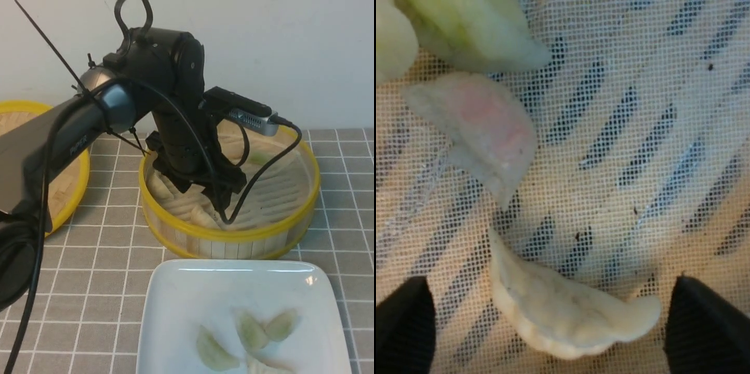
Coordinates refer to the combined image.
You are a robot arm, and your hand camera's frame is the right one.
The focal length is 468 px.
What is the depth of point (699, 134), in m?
0.15
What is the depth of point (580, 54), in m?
0.14
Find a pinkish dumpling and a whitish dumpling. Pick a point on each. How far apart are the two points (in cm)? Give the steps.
Pinkish dumpling: pixel (484, 130), depth ≈ 13.1 cm
Whitish dumpling: pixel (566, 311), depth ≈ 13.8 cm
Offset in the image plane ≈ 5.7 cm
Depth offset = 13.8 - 13.1 = 0.7 cm
Straight-line distance = √(offset in the image plane² + depth offset²) = √(5.7² + 0.7²) = 5.7 cm
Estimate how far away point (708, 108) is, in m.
0.15
